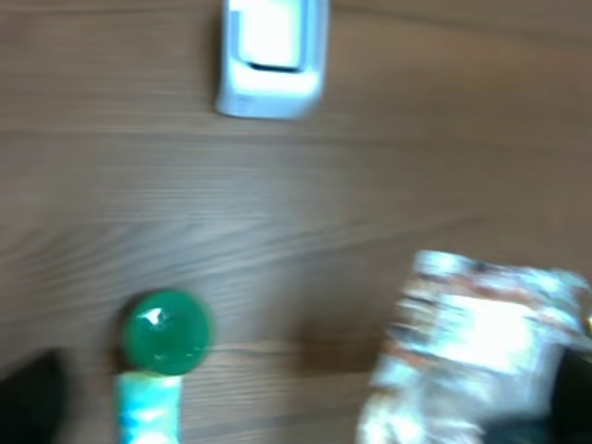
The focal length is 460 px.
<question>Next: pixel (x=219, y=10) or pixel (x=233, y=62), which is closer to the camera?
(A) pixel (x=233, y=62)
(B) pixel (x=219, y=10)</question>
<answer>(A) pixel (x=233, y=62)</answer>
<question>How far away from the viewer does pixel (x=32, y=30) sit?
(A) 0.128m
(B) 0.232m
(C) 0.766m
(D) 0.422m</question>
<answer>(D) 0.422m</answer>
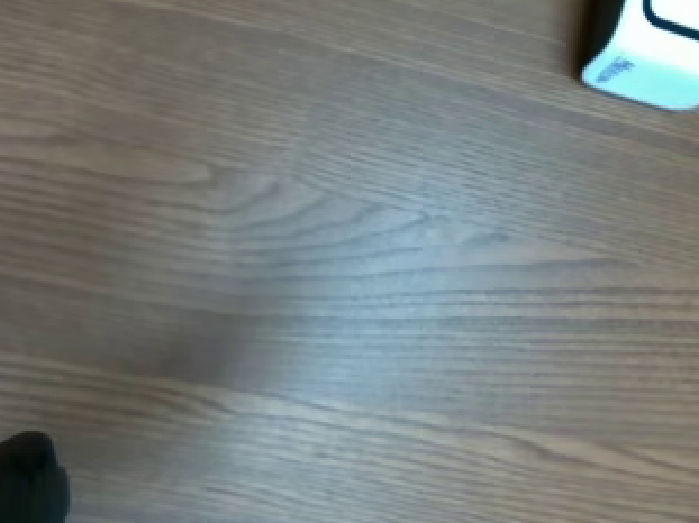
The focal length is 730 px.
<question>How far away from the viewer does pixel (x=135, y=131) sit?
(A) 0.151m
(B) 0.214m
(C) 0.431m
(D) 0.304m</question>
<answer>(C) 0.431m</answer>
